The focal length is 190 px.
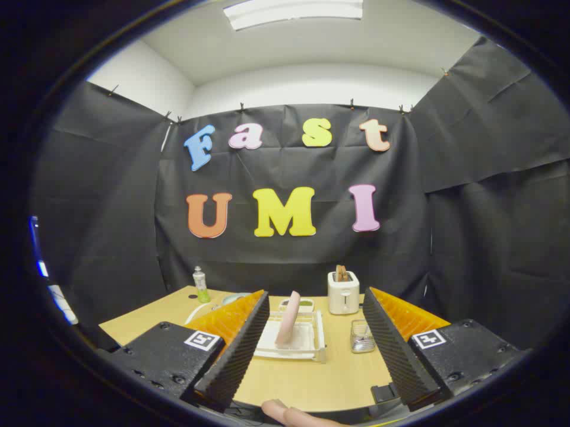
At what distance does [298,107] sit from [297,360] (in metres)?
1.546

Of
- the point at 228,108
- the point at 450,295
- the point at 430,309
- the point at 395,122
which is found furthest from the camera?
the point at 228,108

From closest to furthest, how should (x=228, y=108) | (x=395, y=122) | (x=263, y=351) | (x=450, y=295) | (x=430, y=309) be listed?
(x=263, y=351), (x=450, y=295), (x=430, y=309), (x=395, y=122), (x=228, y=108)

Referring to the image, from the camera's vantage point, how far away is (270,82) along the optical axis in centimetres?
140.3

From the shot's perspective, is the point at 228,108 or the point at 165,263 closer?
the point at 165,263

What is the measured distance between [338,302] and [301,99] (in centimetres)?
157.9

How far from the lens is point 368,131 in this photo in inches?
42.97

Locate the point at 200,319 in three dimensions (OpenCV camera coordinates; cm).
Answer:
(-5.5, 7.1, 8.9)

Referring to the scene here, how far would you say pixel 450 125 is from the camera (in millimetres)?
634

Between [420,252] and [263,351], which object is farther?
[420,252]

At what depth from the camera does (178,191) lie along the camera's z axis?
1161mm

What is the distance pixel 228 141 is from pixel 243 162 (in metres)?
0.234

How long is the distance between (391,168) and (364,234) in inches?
20.28

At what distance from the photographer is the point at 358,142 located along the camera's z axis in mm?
1098

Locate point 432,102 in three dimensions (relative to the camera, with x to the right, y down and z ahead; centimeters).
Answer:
(88.0, -84.1, 72.3)

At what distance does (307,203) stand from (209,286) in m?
0.874

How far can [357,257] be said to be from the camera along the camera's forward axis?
1031 millimetres

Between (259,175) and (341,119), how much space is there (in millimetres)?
716

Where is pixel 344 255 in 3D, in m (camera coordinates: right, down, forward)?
(0.337, 0.281, 1.037)

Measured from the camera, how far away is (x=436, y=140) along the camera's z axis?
0.793 m

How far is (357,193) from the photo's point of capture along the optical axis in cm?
106.5

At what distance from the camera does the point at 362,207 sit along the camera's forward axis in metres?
1.053

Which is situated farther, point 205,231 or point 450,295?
point 205,231
